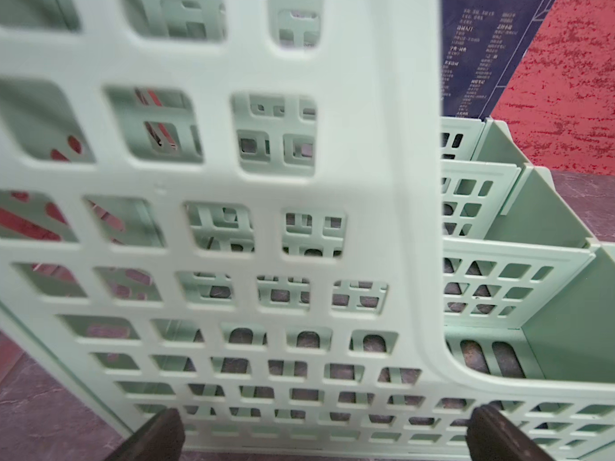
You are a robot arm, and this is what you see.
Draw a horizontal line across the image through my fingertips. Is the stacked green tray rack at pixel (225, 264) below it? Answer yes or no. No
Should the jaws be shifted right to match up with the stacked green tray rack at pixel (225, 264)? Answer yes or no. No
